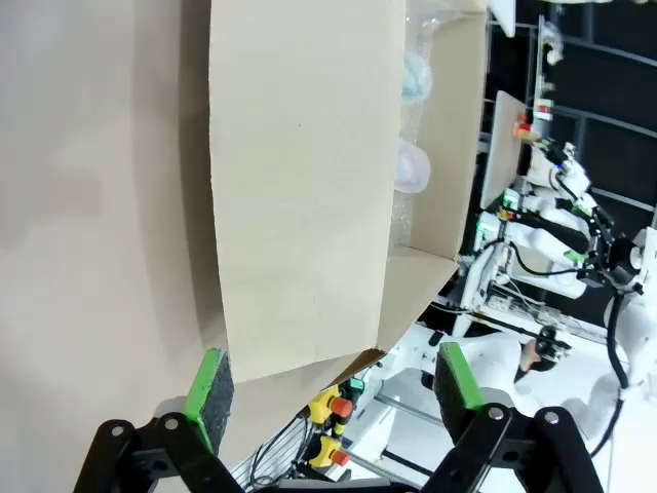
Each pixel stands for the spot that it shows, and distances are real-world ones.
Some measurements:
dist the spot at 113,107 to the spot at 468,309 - 2.33 metres
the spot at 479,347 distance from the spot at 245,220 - 0.84 metres
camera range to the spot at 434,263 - 0.49 metres
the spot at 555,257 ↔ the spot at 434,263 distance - 1.69 metres
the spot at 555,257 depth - 1.78 metres
